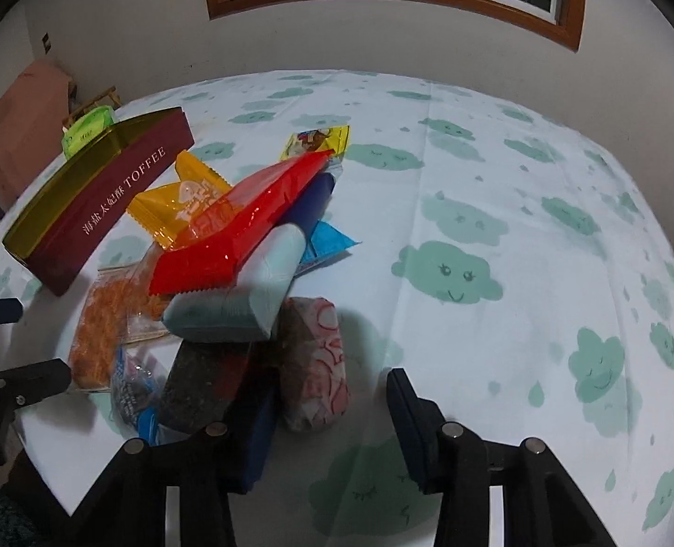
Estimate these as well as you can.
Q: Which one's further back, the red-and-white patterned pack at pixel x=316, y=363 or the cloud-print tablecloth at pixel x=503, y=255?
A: the cloud-print tablecloth
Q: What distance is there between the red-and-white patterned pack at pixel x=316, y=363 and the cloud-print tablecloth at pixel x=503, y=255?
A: ~142 mm
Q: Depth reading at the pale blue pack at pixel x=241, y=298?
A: ~85 mm
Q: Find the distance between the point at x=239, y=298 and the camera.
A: ~85 mm
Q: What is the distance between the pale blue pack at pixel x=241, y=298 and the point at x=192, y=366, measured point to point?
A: ~46 mm
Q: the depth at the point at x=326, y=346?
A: ~107 mm
